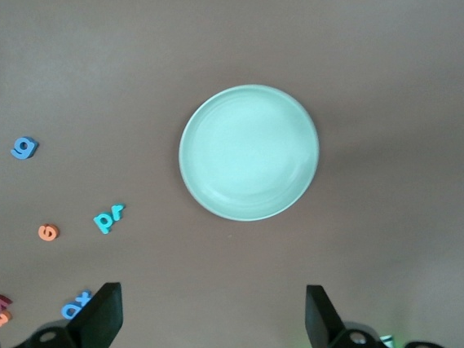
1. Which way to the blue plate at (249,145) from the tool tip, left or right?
I'm going with right.
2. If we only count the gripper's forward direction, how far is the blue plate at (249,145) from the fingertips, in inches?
12.3 inches in the pointing direction.
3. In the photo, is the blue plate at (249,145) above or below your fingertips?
The blue plate at (249,145) appears above the fingertips in the photo.
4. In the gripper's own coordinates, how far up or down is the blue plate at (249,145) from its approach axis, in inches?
It's 2.8 inches up in the gripper's frame.
